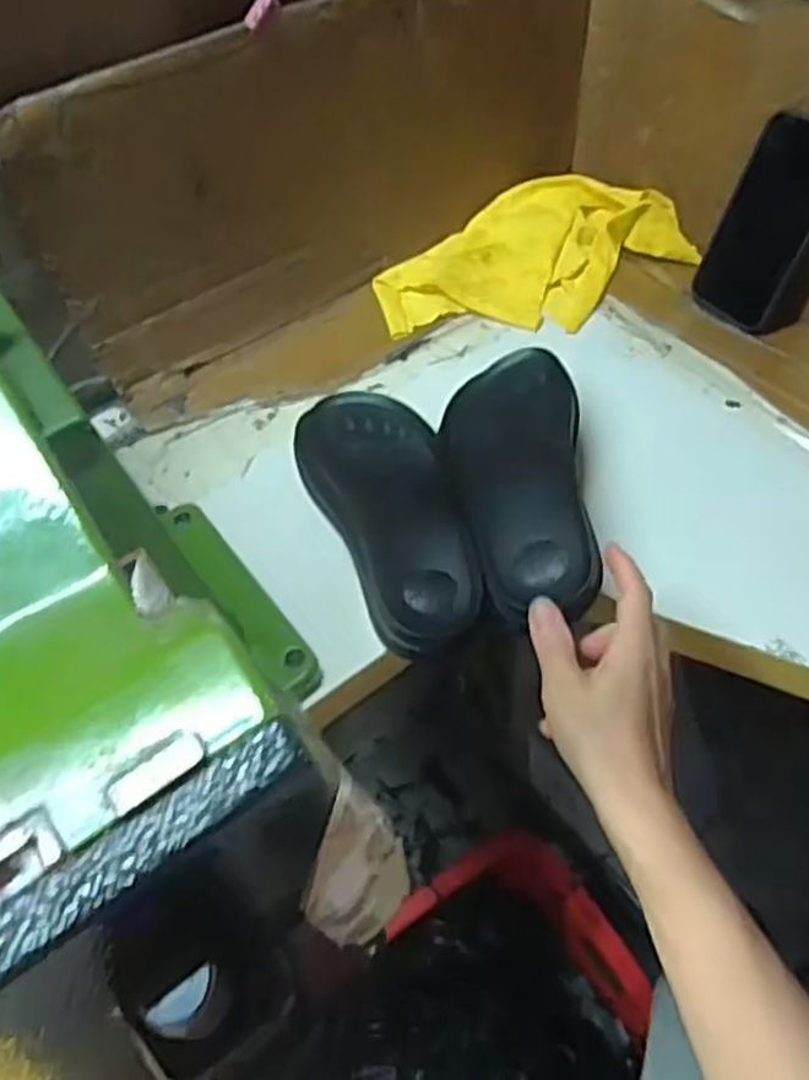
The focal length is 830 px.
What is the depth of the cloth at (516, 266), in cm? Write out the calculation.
Edge pixels: (398, 339), (664, 194)
Physical span ≈ 27.9 cm
Span in pixels = √((664 - 398)² + (339 - 194)²) = 303 px
Depth = focal length · physical span / span in pixels = 830 · 27.9 / 303 = 76.4 cm
